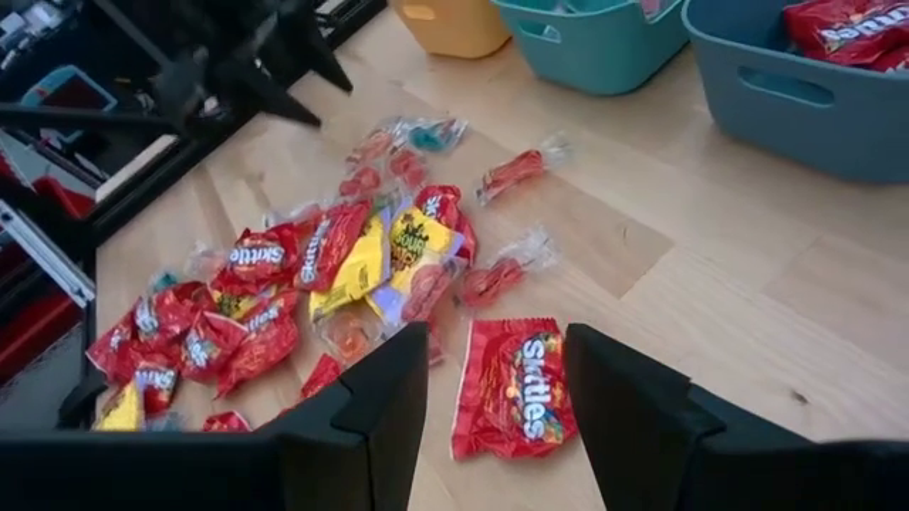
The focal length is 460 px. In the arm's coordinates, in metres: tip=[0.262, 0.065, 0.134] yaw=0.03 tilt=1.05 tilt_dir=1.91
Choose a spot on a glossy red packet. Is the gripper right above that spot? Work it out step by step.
Glossy red packet: pixel (270, 341)
Spot straight below the gripper: (623, 458)
Gap right in the image ≈ -0.233 m
Gap up in the image ≈ 0.100 m
Image right, in the arm's axes = (cos(yaw), sin(yaw)) = (cos(0.03), sin(0.03)) = (1.000, 0.030)
Image up, in the arm's axes = (-sin(yaw), cos(yaw)) = (-0.030, 1.000)
Move = gap right × image right + gap up × image up = -0.233 × (1.000, 0.030) + 0.100 × (-0.030, 1.000) = (-0.236, 0.093) m
Goal = tip + move = (0.262, 0.065) + (-0.236, 0.093) = (0.026, 0.158) m
Distance to move = √((-0.236)² + 0.093²) = 0.254 m
Lined up (within 0.02 m)? 0.254 ≥ 0.02, so no
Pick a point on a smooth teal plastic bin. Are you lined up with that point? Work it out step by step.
Smooth teal plastic bin: pixel (594, 48)
Spot straight below the gripper: (623, 458)
Gap right in the image ≈ 0.042 m (as if seen from straight overhead; perspective puts the point's pixel left of the landing spot)
Gap up in the image ≈ 0.250 m
Image right, in the arm's axes = (cos(yaw), sin(yaw)) = (cos(0.03), sin(0.03)) = (1.000, 0.030)
Image up, in the arm's axes = (-sin(yaw), cos(yaw)) = (-0.030, 1.000)
Move = gap right × image right + gap up × image up = 0.042 × (1.000, 0.030) + 0.250 × (-0.030, 1.000) = (0.035, 0.251) m
Goal = tip + move = (0.262, 0.065) + (0.035, 0.251) = (0.297, 0.316) m
Distance to move = √(0.035² + 0.251²) = 0.253 m
Lined up (within 0.02 m)? 0.253 ≥ 0.02, so no
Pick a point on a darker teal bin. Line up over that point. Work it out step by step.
Darker teal bin: pixel (815, 111)
Spot straight below the gripper: (623, 458)
Gap right in the image ≈ 0.127 m
Gap up in the image ≈ 0.136 m
Image right, in the arm's axes = (cos(yaw), sin(yaw)) = (cos(0.03), sin(0.03)) = (1.000, 0.030)
Image up, in the arm's axes = (-sin(yaw), cos(yaw)) = (-0.030, 1.000)
Move = gap right × image right + gap up × image up = 0.127 × (1.000, 0.030) + 0.136 × (-0.030, 1.000) = (0.123, 0.140) m
Goal = tip + move = (0.262, 0.065) + (0.123, 0.140) = (0.385, 0.205) m
Distance to move = √(0.123² + 0.140²) = 0.186 m
Already lined up (within 0.02 m)? 0.186 ≥ 0.02, so no
